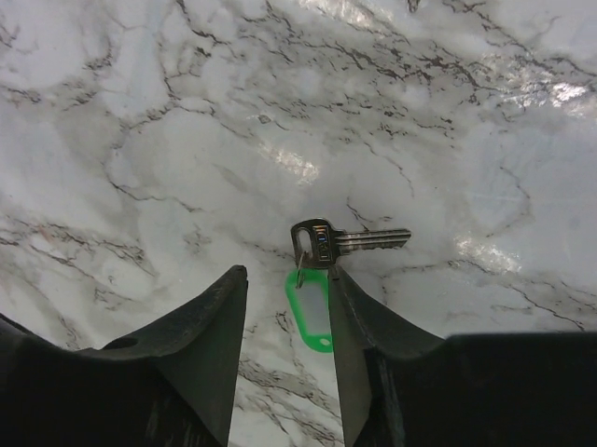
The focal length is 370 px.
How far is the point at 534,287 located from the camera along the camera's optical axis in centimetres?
14.7

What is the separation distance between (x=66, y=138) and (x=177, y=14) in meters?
0.091

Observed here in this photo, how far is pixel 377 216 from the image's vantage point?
0.156 metres

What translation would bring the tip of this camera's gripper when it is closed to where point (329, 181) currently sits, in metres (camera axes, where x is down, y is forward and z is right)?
(-0.039, 0.007, 0.018)

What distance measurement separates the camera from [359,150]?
0.485 ft

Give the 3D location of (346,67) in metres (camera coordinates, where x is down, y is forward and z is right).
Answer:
(-0.060, 0.138, 0.017)

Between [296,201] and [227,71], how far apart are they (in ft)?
0.203

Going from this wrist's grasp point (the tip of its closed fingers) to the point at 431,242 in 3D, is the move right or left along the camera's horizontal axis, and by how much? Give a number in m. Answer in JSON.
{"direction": "right", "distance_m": 0.061}

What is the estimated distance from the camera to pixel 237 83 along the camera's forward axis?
152mm

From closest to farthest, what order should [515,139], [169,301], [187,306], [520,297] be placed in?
[187,306]
[515,139]
[520,297]
[169,301]

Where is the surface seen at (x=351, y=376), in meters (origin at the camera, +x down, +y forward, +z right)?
(0.033, 0.080, 0.011)

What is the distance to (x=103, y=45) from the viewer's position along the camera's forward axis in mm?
163

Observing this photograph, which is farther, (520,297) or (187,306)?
(520,297)

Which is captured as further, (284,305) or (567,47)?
(284,305)

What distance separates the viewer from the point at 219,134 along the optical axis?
0.163 metres

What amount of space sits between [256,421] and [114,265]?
128mm

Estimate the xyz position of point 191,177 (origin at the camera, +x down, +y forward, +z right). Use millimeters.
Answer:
(-23, 175, -52)

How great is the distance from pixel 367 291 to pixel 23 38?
203 millimetres

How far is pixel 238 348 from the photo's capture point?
12.4 centimetres

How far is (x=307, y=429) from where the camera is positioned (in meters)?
0.215

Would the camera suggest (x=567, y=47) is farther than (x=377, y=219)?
No

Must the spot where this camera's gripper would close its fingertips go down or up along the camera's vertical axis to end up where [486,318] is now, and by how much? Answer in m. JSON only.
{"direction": "down", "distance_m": 0.021}

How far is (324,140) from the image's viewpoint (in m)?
0.151

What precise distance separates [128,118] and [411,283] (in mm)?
153

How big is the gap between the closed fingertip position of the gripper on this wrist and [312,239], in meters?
0.026

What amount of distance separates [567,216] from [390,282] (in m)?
0.072

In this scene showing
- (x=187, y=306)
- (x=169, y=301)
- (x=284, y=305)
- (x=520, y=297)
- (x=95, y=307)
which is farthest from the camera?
(x=95, y=307)
